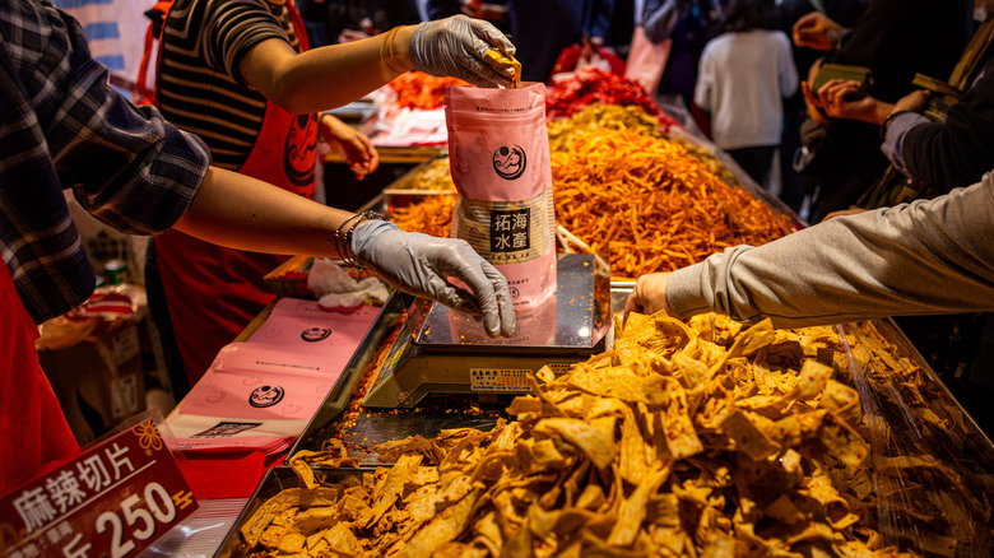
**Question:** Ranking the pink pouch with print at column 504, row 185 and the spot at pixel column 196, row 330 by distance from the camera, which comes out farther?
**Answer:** The spot at pixel column 196, row 330.

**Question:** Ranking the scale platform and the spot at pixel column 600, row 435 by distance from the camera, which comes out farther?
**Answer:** The scale platform.

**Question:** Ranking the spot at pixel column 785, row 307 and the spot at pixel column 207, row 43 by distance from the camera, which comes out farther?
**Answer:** The spot at pixel column 207, row 43.

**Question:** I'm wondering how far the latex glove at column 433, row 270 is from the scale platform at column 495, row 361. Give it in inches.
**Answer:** 5.0 inches.

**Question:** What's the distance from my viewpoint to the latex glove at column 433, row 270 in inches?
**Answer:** 30.8 inches.

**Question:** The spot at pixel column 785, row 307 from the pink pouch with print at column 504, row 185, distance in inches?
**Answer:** 13.4 inches.

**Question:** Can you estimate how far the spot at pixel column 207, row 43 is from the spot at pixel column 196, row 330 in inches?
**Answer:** 18.8 inches.

